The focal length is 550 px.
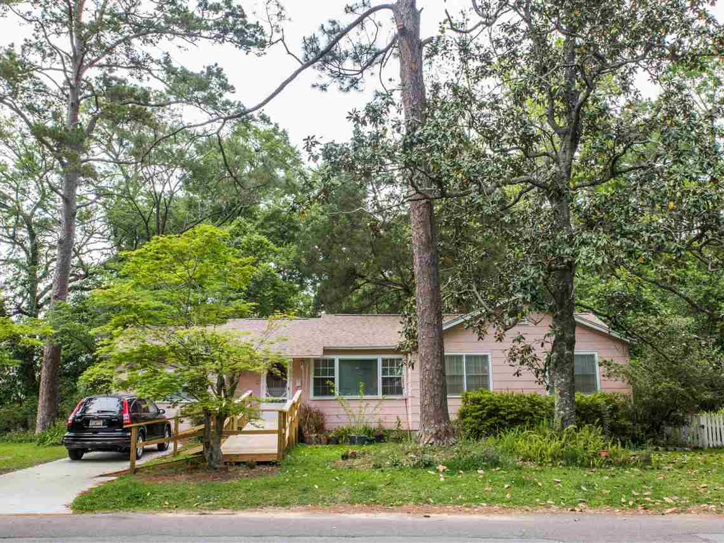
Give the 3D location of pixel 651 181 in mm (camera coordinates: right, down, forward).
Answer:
(5498, -1708, 10486)

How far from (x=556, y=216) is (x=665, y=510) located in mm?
6275

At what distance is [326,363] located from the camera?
17232 mm

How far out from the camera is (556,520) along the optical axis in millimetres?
7090

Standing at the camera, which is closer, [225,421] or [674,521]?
[674,521]

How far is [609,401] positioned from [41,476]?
13206 millimetres

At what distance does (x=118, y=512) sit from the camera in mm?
7646

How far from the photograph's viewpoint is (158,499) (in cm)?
815

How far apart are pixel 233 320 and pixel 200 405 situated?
33.4 feet

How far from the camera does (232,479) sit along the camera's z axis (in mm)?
9527

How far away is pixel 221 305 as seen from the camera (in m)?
11.7

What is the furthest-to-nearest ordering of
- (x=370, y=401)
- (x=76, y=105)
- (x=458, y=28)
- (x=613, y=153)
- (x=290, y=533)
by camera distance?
(x=76, y=105) → (x=370, y=401) → (x=458, y=28) → (x=613, y=153) → (x=290, y=533)

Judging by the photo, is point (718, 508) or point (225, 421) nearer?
point (718, 508)

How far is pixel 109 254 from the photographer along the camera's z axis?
95.5 ft

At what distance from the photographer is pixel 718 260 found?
38.5 ft

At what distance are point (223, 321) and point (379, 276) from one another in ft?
39.5

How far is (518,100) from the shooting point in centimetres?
1183

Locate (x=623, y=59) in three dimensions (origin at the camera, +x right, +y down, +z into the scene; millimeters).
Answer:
(5709, -4626, 12026)

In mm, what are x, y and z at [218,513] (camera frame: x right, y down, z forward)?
(-1964, 3317, 7547)

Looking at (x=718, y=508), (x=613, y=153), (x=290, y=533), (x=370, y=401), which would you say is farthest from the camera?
(x=370, y=401)

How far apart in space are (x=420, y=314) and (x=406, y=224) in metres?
9.35

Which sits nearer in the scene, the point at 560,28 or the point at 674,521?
the point at 674,521

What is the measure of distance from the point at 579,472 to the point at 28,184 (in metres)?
27.5
